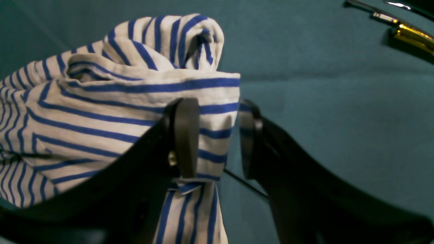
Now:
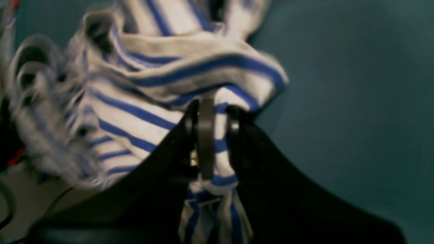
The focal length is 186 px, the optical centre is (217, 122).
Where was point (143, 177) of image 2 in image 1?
on the gripper
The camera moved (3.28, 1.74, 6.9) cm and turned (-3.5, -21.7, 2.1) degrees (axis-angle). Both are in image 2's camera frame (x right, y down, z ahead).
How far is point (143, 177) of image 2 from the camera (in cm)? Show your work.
Match in image 1: it moves with the camera, so can't triangulate
Estimated depth ≈ 6.2 cm
